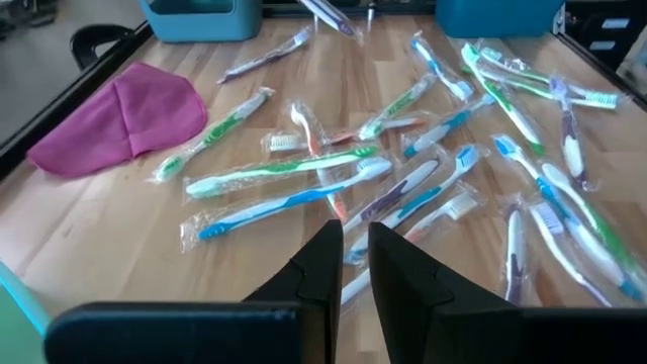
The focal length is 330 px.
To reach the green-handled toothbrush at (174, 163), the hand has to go left.
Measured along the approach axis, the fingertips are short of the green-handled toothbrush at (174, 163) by 232 millimetres.
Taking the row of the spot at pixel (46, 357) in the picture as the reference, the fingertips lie above it.
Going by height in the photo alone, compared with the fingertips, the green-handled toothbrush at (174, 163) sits higher.
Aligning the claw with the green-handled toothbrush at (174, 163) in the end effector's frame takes 169 millimetres left and 39 millimetres down.
